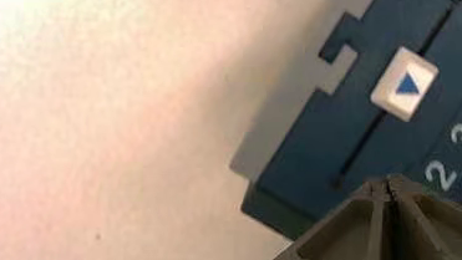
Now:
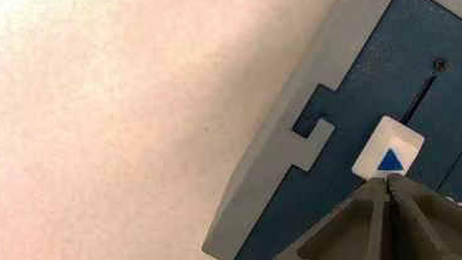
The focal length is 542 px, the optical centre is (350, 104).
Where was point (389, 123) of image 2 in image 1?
[406, 53]
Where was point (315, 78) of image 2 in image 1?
[342, 7]
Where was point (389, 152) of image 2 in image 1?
[406, 77]
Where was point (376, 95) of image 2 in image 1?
[397, 25]
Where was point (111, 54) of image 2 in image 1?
[139, 3]
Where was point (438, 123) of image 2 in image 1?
[454, 54]
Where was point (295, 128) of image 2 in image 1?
[321, 54]
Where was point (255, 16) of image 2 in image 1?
out of view
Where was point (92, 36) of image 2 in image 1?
out of view
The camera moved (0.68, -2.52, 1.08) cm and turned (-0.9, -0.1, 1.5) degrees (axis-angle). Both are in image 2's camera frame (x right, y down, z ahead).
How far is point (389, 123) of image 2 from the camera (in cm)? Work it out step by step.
Same point in image 1: (406, 53)
Lens distortion: small
Without the rotation = (406, 53) rotated by (0.9, 0.1, -1.5) degrees = (406, 43)
Parallax in y = 43 − 123 = -80 px
Pixels from centre = 43 − 104 = -61 px
Depth = (focal length × move down − pixels from centre × move ahead) / parallax = (542 × (-2.52) − (-61) × 1.08) / (-80) = (-1365.84 − (-65.88)) / (-80) = -1299.96 / (-80) = 16.2 cm
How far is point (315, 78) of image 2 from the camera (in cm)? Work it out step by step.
Same point in image 1: (342, 7)
Lens distortion: small
Without the rotation = (342, 7) rotated by (0.9, 0.1, -1.5) degrees = (340, -2)
Parallax in y = -2 − 78 = -80 px
Pixels from centre = -2 − 104 = -106 px
Depth = (focal length × move down − pixels from centre × move ahead) / parallax = (542 × (-2.52) − (-106) × 1.08) / (-80) = (-1365.84 − (-114.48)) / (-80) = -1251.36 / (-80) = 15.6 cm
